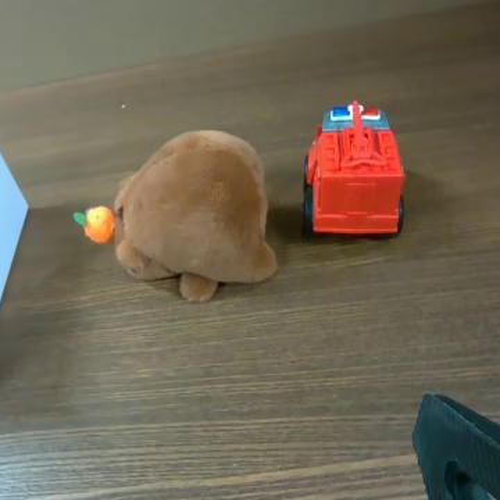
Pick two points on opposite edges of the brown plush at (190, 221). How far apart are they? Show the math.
True span ~ 10.4 cm
Endpoints: (178, 136), (202, 300)
Span in the image = sqrt((202 - 178)**2 + (300 - 136)**2) = 166 px
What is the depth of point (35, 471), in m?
0.231
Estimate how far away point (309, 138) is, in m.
0.404
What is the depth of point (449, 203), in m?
0.321
